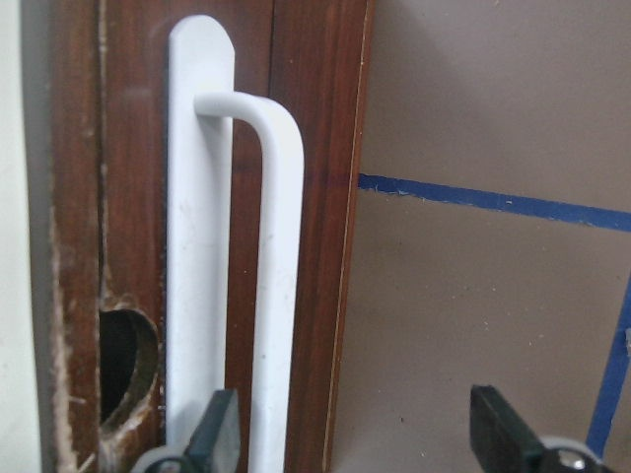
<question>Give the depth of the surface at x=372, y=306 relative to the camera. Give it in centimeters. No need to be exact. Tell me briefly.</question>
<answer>It's 30 centimetres away.</answer>
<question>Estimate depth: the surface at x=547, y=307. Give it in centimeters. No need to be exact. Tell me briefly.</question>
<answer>Roughly 25 centimetres.</answer>
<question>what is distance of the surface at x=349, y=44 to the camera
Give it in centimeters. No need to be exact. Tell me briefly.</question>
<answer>Approximately 24 centimetres.</answer>
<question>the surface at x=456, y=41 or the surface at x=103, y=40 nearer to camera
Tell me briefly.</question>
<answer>The surface at x=103, y=40 sits closer.</answer>
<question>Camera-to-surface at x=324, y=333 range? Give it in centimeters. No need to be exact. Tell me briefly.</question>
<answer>About 28 centimetres from the camera.</answer>
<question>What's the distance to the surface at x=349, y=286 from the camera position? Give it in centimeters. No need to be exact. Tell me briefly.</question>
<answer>About 30 centimetres.</answer>
